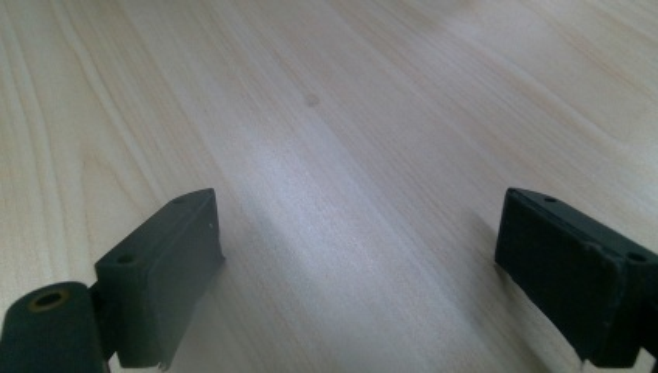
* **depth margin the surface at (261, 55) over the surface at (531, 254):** 0.06 m.
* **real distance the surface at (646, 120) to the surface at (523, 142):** 0.05 m.
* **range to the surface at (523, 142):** 0.12 m.
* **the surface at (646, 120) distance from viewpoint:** 0.12 m.
